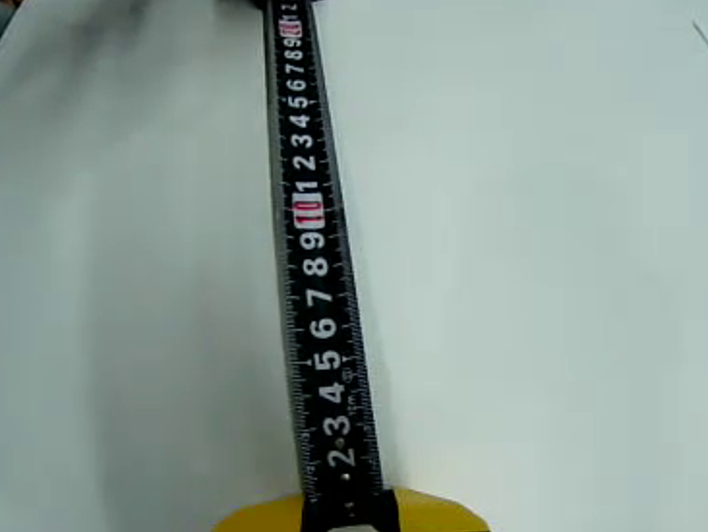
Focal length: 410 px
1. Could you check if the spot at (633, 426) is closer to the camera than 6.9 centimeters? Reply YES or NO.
NO
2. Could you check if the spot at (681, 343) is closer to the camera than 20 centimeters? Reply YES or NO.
YES
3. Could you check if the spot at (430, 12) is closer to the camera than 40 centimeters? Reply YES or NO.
YES
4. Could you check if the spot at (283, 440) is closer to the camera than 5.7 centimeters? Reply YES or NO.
NO
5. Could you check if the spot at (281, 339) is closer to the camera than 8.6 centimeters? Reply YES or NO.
NO
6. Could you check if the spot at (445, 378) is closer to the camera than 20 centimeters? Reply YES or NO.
YES
